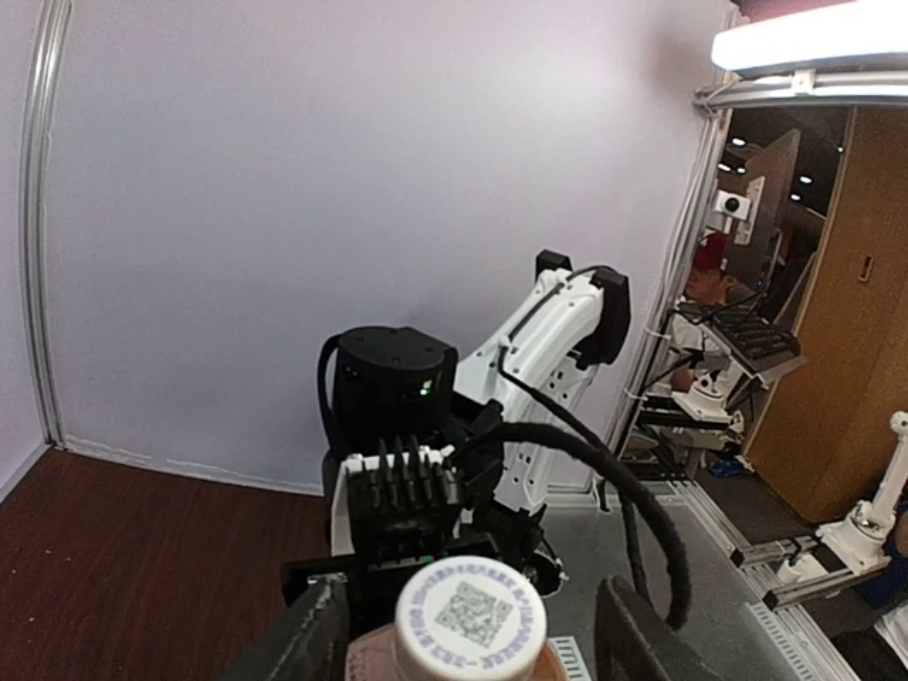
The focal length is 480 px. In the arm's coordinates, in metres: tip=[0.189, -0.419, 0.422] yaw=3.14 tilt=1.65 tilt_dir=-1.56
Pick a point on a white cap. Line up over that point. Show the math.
White cap: at (471, 616)
Spot straight below the gripper: (472, 601)
Error right in the image ~ -0.002 m
Error up in the image ~ -0.011 m
Image right, in the arm's axes = (cos(yaw), sin(yaw)) = (cos(3.14), sin(3.14)) = (-1.000, 0.002)
Image up, in the arm's axes = (-sin(yaw), cos(yaw)) = (-0.002, -1.000)
Move = error right * image right + error up * image up = -0.002 * (-1.000, 0.002) + (-0.011) * (-0.002, -1.000) = (0.002, 0.011) m
New position = tip + move = (0.189, -0.419) + (0.002, 0.011) = (0.191, -0.408) m
Distance to move = sqrt(0.002**2 + 0.011**2) = 0.011 m
Lined up before moving (within 0.02 m)? 0.011 < 0.02, so yes
